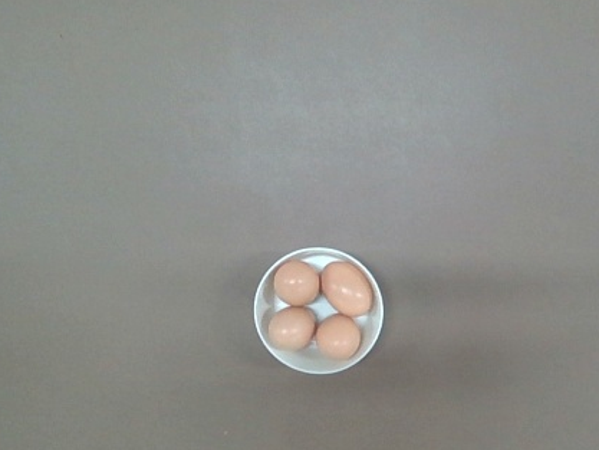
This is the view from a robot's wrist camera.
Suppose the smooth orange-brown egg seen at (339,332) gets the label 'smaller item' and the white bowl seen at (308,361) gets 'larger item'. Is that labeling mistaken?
no
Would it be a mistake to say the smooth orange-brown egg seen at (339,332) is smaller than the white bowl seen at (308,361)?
no
